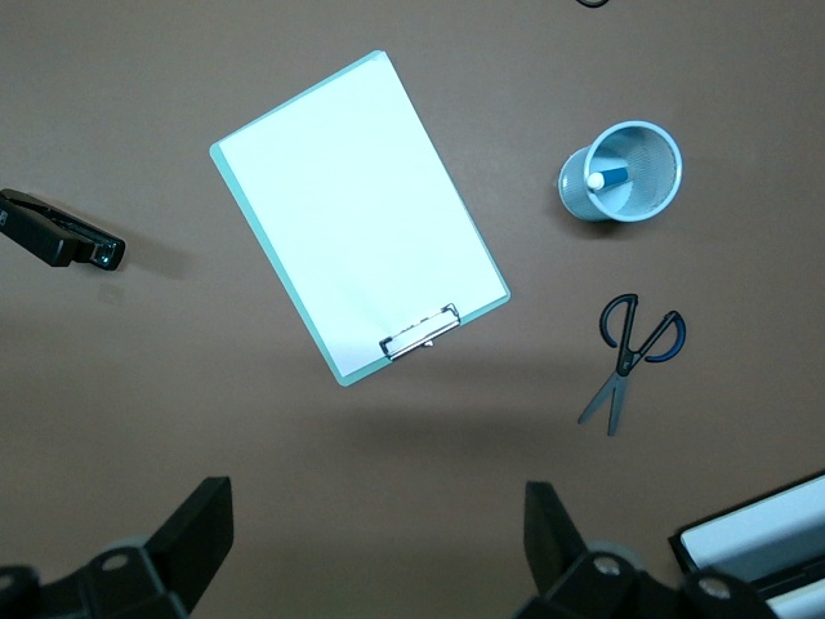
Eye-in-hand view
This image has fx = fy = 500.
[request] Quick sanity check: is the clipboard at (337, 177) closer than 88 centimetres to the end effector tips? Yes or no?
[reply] Yes
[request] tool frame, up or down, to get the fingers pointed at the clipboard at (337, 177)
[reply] Up
